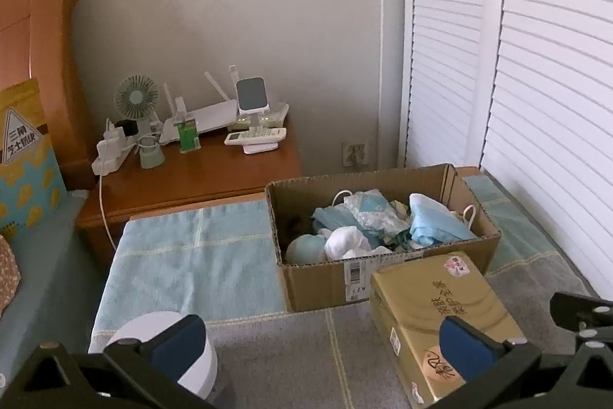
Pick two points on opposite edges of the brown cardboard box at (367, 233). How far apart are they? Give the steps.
Real span ~ 24.1 cm
Opposite edges: (275, 248), (487, 215)
Span in the image = sqrt((487 - 275)**2 + (248 - 215)**2) = 215 px
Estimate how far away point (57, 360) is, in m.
0.070
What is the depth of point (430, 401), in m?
0.224
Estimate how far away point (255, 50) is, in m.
0.857
